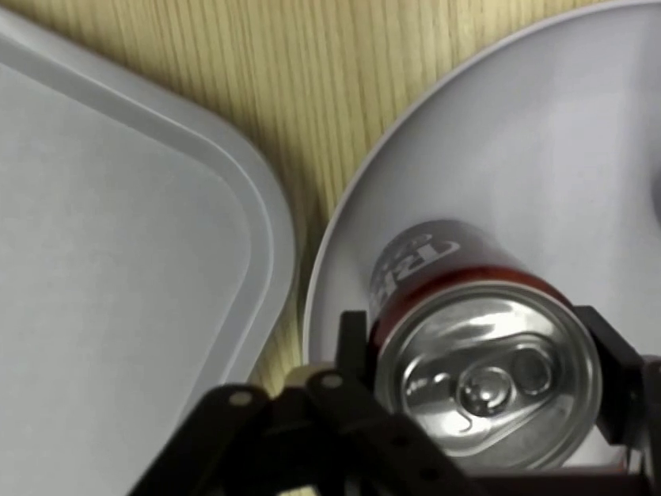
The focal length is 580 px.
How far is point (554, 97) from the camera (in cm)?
22.0
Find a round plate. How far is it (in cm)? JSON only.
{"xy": [530, 151], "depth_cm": 22.6}
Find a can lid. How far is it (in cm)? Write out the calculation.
Pixel: (488, 367)
Endpoints: (414, 308), (582, 440)
Span in pixels = √((582 − 414)² + (440 − 308)²) = 214 px
Physical span ≈ 5.2 cm
Distance = focal length × physical span / span in pixels = 580 × 5.2 / 214 = 14.1 cm
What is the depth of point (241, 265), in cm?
23.7
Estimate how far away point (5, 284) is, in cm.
24.0
